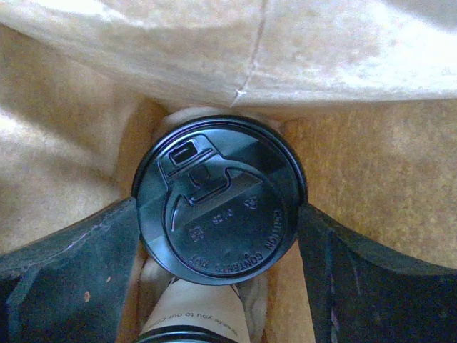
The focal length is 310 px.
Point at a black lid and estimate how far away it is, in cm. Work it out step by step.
Location: (219, 189)
Edge pixels: (138, 217), (304, 182)
Apparent size = √((304 − 138)² + (217 − 182)²) = 170 px
Physical size ≈ 7.0 cm
Depth = focal length × physical size ÷ apparent size = 310 × 7.0 ÷ 170 = 12.8 cm
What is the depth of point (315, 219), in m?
0.100
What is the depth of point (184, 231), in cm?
12.8
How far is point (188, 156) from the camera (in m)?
0.130
